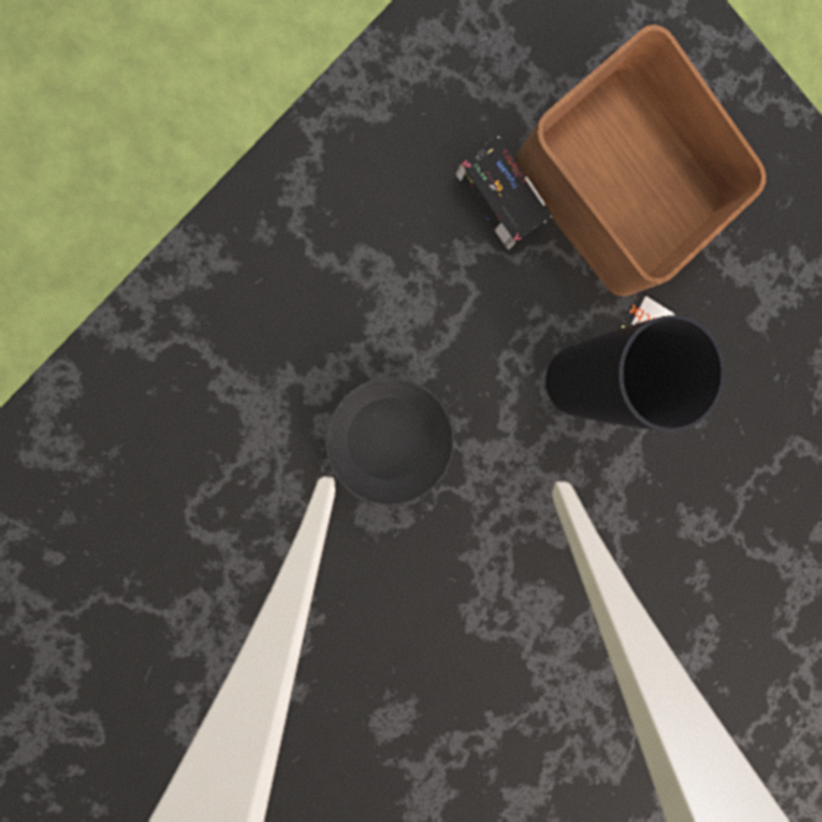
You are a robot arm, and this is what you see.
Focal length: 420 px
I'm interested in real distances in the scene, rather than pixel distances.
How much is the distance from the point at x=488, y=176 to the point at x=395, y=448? 26 cm
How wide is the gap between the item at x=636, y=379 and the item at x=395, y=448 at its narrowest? 10 cm
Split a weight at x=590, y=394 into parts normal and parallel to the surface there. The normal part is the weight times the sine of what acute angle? 2°
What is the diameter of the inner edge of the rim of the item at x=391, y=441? 11 cm
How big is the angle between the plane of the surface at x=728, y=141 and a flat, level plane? 90°
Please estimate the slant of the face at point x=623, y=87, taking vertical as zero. 90°
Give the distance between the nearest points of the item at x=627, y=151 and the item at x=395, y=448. 20 cm
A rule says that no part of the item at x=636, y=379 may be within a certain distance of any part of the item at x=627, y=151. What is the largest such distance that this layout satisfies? 6 cm
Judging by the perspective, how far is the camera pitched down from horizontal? 82°
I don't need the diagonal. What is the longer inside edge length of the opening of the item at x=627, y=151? 17 cm
